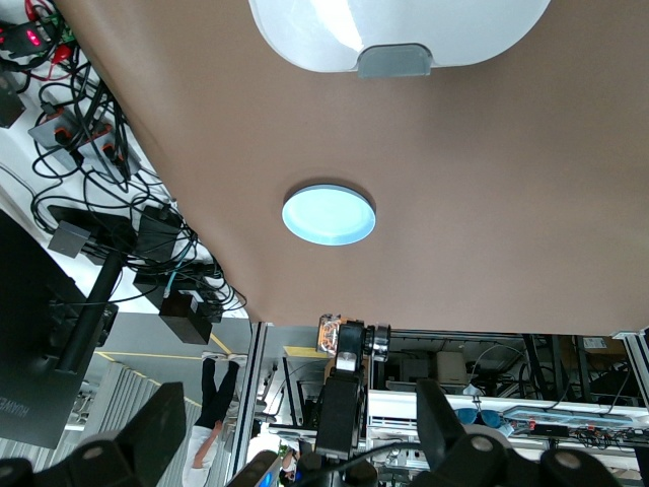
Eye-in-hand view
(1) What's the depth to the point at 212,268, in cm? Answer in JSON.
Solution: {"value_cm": 104.8}
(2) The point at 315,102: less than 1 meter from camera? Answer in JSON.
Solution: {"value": true}
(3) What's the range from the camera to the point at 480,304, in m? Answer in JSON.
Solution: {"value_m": 1.080}
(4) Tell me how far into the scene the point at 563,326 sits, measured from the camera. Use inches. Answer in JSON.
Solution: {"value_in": 45.5}
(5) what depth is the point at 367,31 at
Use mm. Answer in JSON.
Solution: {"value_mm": 328}
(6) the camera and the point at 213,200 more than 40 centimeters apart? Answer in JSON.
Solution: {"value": true}
